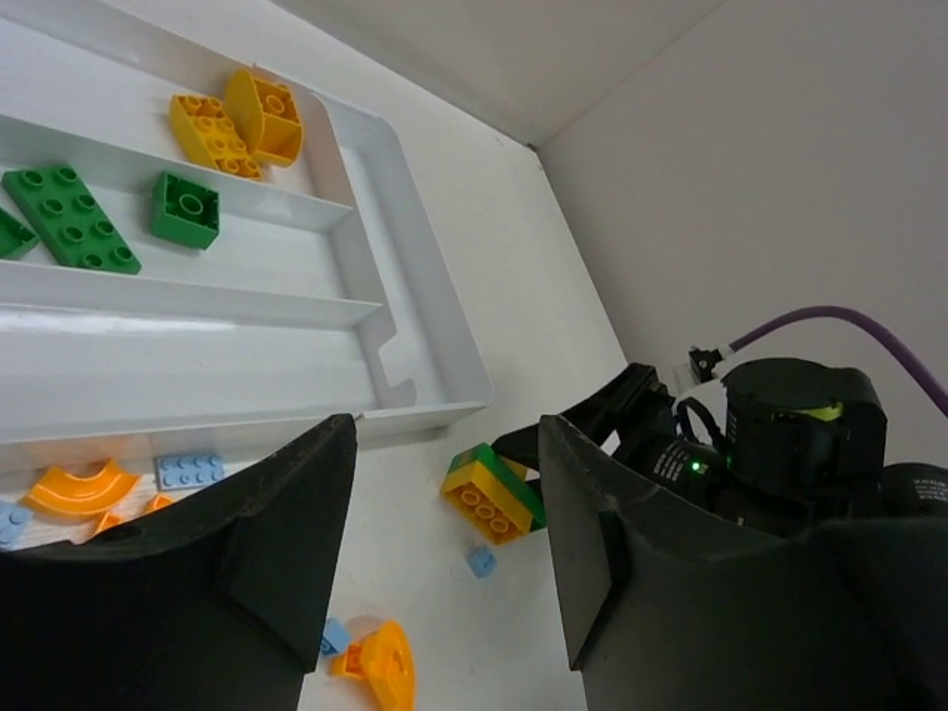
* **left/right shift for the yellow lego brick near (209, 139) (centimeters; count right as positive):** -16.0
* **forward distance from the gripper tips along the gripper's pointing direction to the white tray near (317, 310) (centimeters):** 17.8
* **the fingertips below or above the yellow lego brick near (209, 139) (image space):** below
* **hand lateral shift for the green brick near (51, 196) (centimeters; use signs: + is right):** -20.5
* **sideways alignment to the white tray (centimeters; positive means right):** -9.5
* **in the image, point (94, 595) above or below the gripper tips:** below
